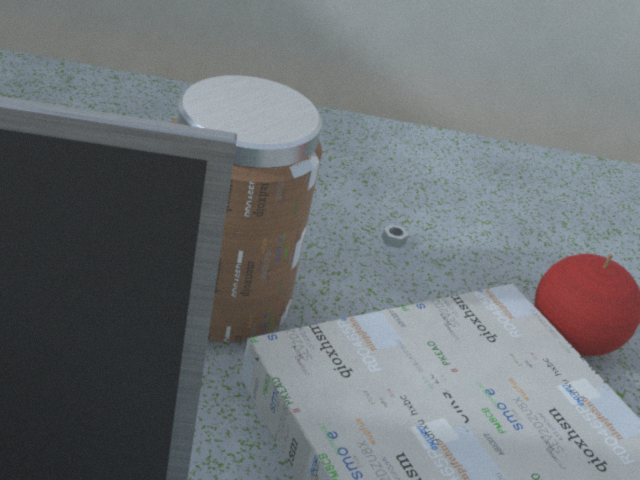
Can you tell how far the nut at x=394, y=236 is from the camera? About 25.7 in.
Between the nut at x=394, y=236 and the surface at x=433, y=458, how far is it? It's about 8.9 in.
I want the one farther from the camera, the surface at x=547, y=401 or the surface at x=223, y=36. The surface at x=223, y=36 is the farther one.
Give the depth of the surface at x=304, y=169 relative to the camera. Looks like 19.1 in.
Compared to the surface at x=82, y=367, how much farther from the lens is the surface at x=229, y=62? The gap is 20.5 in.
distance from the surface at x=304, y=169 to the surface at x=229, y=62? The distance is about 16.5 in.
From where this photo was taken, how far away is the surface at x=433, y=458? It's about 18.0 in away.
